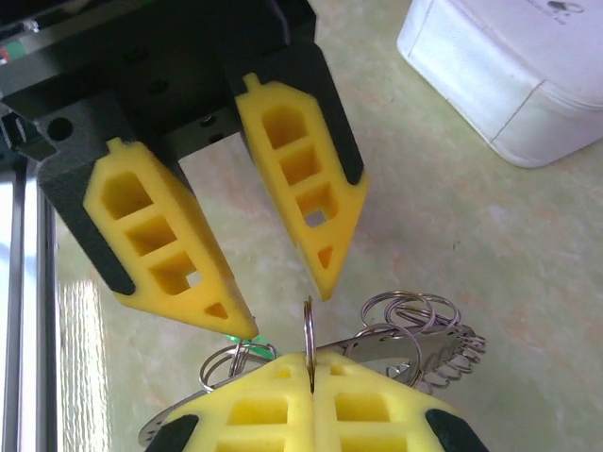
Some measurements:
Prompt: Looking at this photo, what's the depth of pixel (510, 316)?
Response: Maybe 0.312 m.

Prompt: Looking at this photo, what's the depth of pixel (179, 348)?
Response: Maybe 0.268 m.

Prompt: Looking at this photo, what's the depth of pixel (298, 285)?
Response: Maybe 0.304 m.

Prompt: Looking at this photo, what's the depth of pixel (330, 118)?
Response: Maybe 0.100 m.

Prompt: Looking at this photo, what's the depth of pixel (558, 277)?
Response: Maybe 0.337 m.

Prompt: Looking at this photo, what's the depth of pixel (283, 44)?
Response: Maybe 0.096 m.

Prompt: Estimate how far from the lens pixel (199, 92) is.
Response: It's about 0.122 m away.

